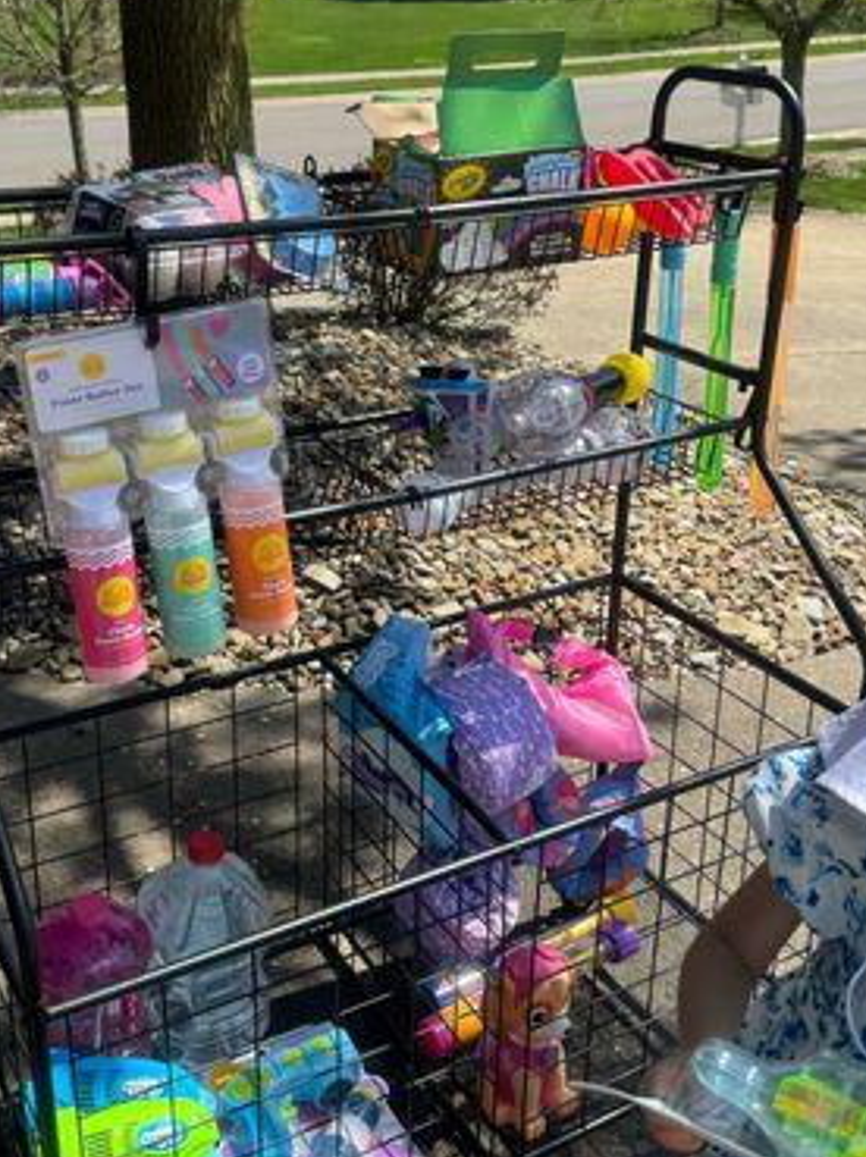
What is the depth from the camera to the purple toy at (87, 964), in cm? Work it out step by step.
Edge pixels: (94, 891), (94, 1053)
True size across the line of sight ≈ 30.0 cm
Size in the image = 1053 − 891 = 162 px
Focal length ≈ 1400 px
Distance = focal length × true size / size in the image = 1400 × 30.0 / 162 = 259.3 cm
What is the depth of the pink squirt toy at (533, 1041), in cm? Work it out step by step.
Edge pixels: (529, 940), (529, 1143)
True size across the line of sight ≈ 35.3 cm
Size in the image = 1143 − 940 = 203 px
Distance = focal length × true size / size in the image = 1400 × 35.3 / 203 = 243.4 cm
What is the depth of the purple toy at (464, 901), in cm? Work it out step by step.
Edge pixels: (411, 945), (511, 865)
True size across the line of sight ≈ 23.2 cm
Size in the image = √((511 − 411)² + (945 − 865)²) = 128 px
Distance = focal length × true size / size in the image = 1400 × 23.2 / 128 = 253.8 cm
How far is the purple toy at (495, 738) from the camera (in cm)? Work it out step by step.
Edge pixels: (470, 659), (507, 814)
True size across the line of sight ≈ 30.1 cm
Size in the image = √((507 − 470)² + (814 − 659)²) = 159 px
Distance = focal length × true size / size in the image = 1400 × 30.1 / 159 = 265.0 cm
